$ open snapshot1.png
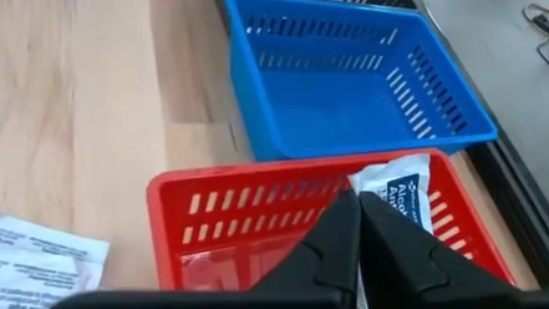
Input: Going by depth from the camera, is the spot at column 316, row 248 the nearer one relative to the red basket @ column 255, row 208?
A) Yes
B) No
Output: A
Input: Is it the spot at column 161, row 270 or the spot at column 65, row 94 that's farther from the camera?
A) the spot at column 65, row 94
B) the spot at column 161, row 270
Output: A
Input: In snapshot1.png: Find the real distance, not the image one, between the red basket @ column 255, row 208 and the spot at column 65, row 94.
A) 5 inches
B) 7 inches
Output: A
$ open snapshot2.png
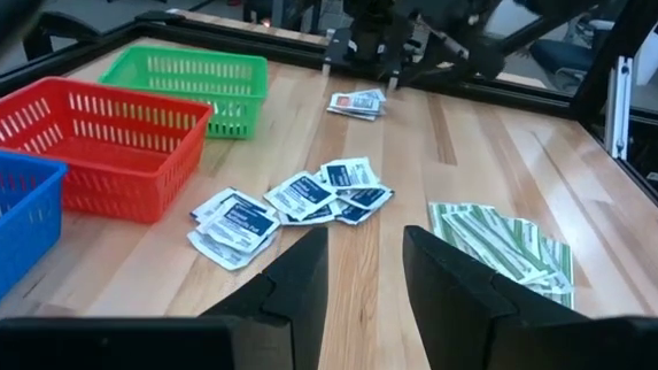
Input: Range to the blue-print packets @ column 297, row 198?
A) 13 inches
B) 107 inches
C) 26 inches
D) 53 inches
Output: A
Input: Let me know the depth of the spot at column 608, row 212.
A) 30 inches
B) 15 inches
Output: B
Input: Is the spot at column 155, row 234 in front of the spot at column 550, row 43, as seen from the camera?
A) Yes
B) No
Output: A
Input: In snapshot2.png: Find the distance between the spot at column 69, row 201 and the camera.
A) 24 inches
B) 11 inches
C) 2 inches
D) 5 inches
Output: B
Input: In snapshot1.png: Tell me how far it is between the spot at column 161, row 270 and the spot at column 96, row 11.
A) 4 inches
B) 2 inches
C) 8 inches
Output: C
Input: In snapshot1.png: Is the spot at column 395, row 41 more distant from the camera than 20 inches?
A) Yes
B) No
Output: B
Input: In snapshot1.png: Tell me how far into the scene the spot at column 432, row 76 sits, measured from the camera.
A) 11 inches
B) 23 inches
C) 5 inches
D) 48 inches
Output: A
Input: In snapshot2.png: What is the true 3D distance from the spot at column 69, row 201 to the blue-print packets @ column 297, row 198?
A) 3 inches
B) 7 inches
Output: B
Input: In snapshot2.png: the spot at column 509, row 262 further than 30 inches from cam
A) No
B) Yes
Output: A
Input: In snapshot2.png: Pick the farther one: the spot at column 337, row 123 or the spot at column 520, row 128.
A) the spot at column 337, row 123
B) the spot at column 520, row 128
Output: B
